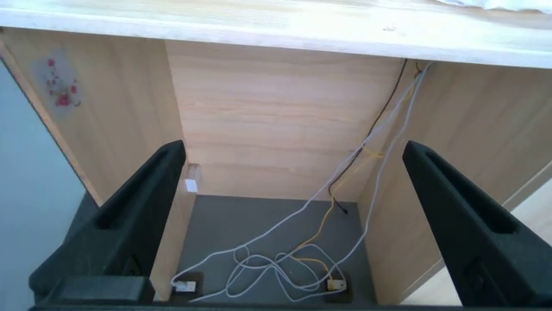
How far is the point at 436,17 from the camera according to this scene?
35.6 cm

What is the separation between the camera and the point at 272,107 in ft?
3.22

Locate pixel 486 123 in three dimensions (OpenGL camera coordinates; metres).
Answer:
(0.450, 0.087, -0.628)

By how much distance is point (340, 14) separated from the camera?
13.42 inches

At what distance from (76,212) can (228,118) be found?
0.72 metres

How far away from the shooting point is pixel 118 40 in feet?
1.89

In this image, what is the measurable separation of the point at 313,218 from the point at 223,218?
39.3 cm

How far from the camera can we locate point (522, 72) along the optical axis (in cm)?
55.3

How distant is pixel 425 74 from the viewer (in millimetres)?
852

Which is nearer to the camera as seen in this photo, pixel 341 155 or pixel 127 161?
pixel 127 161

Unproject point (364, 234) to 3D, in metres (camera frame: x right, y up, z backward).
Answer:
(0.372, -0.300, -1.250)

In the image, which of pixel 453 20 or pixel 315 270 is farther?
pixel 315 270

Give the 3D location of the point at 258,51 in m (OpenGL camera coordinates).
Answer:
(-0.055, 0.326, -0.840)

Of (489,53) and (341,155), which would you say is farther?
(341,155)

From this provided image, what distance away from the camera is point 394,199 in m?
1.01

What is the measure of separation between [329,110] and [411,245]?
0.50 metres

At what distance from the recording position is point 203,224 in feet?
4.08

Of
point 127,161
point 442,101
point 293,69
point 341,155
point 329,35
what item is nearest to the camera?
point 329,35

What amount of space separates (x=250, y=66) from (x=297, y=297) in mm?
840

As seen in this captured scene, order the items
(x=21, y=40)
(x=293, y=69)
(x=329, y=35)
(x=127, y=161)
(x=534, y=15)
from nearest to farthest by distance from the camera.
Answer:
(x=329, y=35) → (x=21, y=40) → (x=534, y=15) → (x=127, y=161) → (x=293, y=69)

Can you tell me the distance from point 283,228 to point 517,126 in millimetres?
892

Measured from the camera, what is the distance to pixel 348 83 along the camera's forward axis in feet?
3.00

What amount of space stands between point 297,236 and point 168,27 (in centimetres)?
107.5
